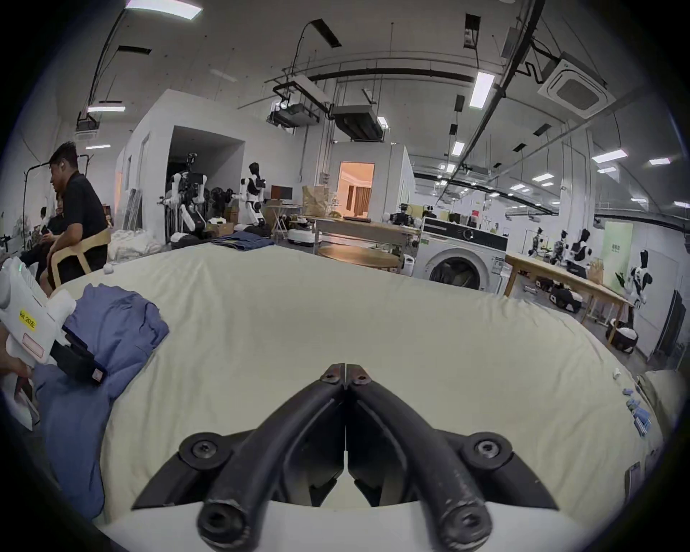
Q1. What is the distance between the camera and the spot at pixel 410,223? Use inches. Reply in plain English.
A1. Relative to the camera, the spot at pixel 410,223 sits at a depth of 100.2 in.

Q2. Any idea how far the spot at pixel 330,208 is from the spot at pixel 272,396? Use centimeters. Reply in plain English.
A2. Straight-line distance, the spot at pixel 330,208 to the spot at pixel 272,396: 162.2 cm.

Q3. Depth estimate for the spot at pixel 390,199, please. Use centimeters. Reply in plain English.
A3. Relative to the camera, the spot at pixel 390,199 sits at a depth of 579.3 cm.

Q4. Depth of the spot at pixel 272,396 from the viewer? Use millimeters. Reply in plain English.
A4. The depth of the spot at pixel 272,396 is 225 mm.

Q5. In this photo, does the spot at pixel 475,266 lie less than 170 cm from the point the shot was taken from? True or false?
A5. True

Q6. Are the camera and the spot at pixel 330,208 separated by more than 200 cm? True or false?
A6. False

